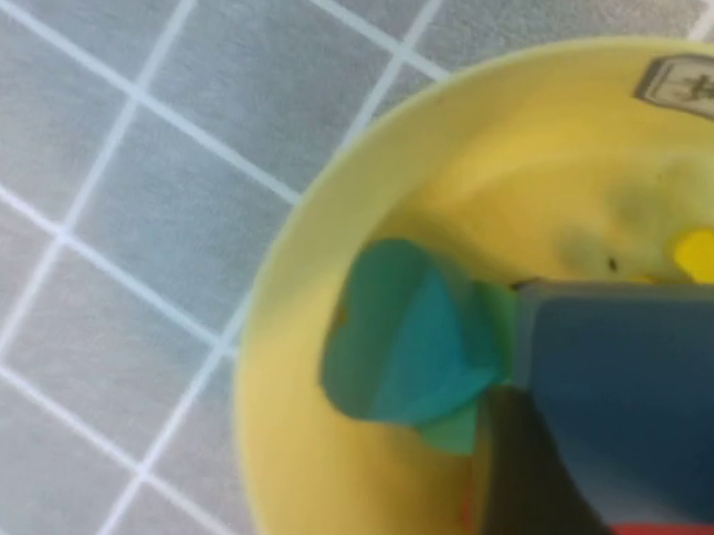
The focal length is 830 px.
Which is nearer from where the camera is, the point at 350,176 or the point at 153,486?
the point at 350,176

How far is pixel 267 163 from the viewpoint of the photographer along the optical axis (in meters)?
0.20

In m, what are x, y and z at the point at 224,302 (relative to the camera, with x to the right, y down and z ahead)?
(-0.033, 0.009, 0.203)

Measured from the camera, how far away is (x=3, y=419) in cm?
22.1

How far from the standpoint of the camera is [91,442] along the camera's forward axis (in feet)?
0.71

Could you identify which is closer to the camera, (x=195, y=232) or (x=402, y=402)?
(x=402, y=402)

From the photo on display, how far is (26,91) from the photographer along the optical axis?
0.21m

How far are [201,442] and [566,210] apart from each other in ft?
0.34

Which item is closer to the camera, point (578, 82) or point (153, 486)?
point (578, 82)

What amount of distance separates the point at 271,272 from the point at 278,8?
72 millimetres

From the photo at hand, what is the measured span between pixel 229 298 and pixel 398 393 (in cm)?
5.4

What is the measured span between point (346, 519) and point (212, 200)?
0.08 metres

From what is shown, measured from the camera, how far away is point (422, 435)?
0.17 metres

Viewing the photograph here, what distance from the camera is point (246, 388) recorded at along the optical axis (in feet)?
0.51

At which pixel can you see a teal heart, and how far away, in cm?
(407, 346), 17.1 cm

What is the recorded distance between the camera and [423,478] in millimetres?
188

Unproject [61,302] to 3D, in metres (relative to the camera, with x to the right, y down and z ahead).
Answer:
(-0.077, 0.009, 0.214)

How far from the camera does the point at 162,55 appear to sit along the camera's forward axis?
200 millimetres
